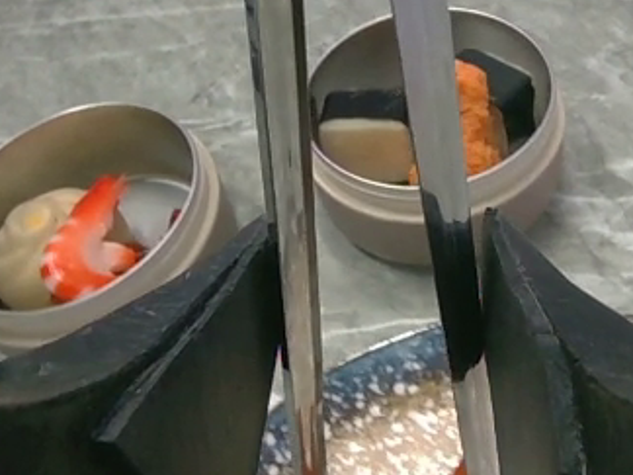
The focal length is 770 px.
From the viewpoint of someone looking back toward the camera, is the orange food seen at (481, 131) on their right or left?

left

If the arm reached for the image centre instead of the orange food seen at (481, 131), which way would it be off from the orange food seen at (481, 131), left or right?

left

